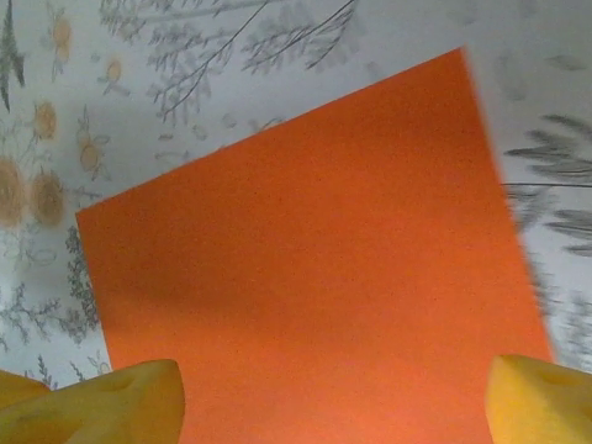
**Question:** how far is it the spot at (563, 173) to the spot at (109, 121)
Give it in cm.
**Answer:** The distance is about 18 cm.

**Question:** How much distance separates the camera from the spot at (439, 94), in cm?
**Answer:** Looks like 14 cm.

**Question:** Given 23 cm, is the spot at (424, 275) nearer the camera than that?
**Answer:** yes

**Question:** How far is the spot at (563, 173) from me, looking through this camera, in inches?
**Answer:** That's 5 in.

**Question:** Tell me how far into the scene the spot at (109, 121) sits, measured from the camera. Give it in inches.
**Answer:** The depth is 9 in.

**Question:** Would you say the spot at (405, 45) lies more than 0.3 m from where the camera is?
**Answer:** no

